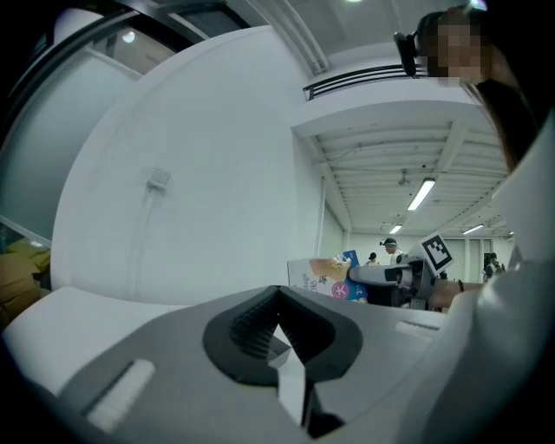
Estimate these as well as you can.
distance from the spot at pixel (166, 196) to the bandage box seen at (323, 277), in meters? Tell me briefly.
Roughly 0.647 meters.

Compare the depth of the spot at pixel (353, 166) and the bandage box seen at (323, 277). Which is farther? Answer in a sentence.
The farther one is the spot at pixel (353, 166).

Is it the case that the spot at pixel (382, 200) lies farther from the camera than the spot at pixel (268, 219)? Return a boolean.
true

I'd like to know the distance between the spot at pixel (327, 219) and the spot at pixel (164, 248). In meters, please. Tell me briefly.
Roughly 3.262 meters in a straight line.

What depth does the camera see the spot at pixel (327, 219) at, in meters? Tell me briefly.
3.200 meters.

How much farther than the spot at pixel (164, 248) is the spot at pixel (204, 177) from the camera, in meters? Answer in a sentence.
My estimate is 0.146 meters.

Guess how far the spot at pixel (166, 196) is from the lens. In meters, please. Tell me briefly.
Looks like 0.462 meters.

